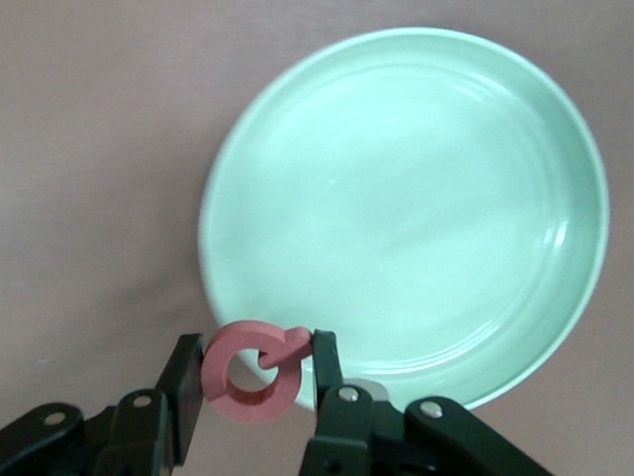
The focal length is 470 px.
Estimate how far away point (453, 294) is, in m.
0.254
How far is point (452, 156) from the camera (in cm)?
24.2
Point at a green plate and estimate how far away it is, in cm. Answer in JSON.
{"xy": [407, 197], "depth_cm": 24.5}
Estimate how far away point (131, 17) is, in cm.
22.6
